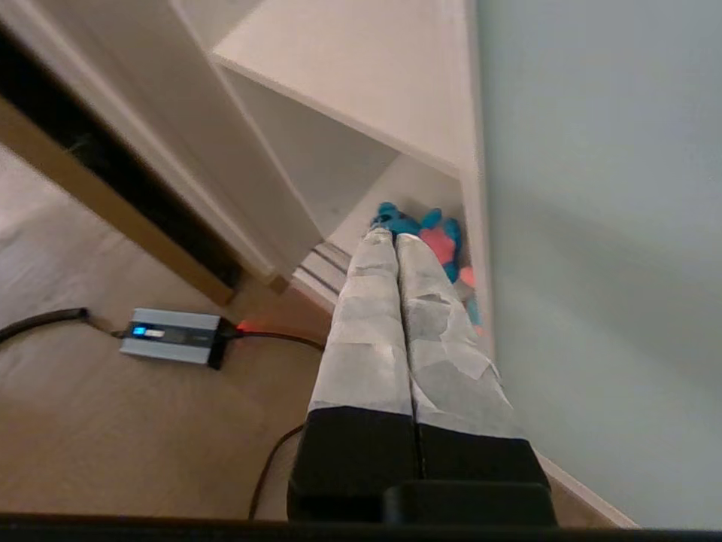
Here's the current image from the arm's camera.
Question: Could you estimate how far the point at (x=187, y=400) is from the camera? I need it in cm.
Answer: Approximately 100.2 cm

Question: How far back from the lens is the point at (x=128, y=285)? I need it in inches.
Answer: Approximately 46.4 in

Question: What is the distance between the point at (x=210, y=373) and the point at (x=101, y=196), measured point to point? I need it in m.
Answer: Approximately 0.448 m

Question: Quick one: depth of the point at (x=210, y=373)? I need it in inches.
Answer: Approximately 40.0 in

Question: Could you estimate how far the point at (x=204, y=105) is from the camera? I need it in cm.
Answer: Approximately 64.7 cm

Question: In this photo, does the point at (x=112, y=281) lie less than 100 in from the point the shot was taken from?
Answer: Yes

